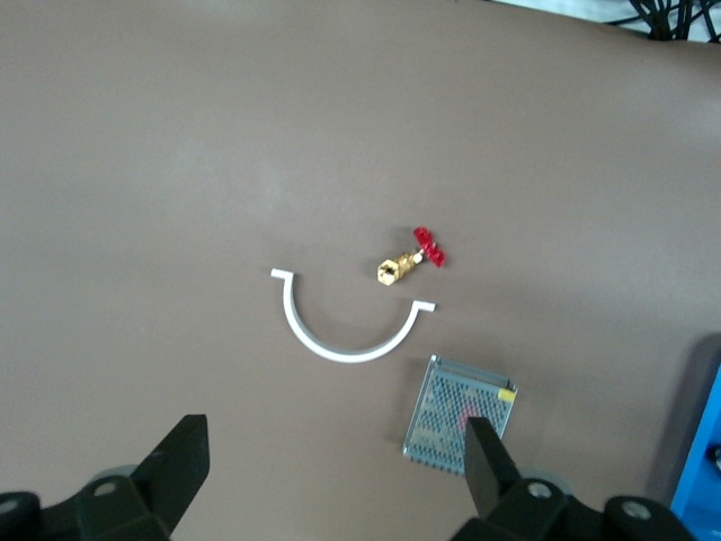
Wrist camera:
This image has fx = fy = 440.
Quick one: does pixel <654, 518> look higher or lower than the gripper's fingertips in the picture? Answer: lower
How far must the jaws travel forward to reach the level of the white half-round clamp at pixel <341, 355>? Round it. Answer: approximately 0.36 m
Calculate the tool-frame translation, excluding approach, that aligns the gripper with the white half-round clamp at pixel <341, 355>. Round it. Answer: left by 0.02 m; down by 0.07 m
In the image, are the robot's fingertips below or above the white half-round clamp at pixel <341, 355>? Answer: below
